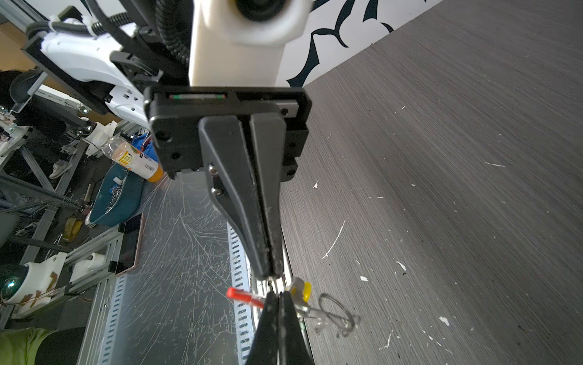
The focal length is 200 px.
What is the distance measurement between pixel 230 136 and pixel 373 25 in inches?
28.15

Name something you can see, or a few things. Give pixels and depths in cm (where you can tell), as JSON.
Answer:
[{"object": "red sleeve", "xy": [244, 297]}, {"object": "yellow key", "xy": [301, 290], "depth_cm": 10.4}]

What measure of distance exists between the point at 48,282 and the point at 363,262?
91.1 cm

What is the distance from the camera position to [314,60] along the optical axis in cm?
64.0

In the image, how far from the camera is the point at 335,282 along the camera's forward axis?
1.134 ft

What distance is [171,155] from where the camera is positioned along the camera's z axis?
12.3cm

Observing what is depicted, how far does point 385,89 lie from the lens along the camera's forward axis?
48.2 centimetres

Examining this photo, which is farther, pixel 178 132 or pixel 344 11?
pixel 344 11

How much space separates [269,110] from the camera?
124 mm

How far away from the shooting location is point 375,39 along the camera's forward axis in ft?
2.075

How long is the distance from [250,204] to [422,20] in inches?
27.99

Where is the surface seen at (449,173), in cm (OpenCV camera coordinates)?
(29.2, -1.7, 34.6)

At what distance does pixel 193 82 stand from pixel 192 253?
0.462m

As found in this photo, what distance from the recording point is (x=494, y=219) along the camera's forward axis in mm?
296

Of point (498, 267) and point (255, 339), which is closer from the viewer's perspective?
point (255, 339)

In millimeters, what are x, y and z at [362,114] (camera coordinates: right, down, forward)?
(197, -153, 478)

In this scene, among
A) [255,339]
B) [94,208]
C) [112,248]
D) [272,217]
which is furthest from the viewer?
[94,208]

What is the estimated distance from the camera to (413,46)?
1.662 ft
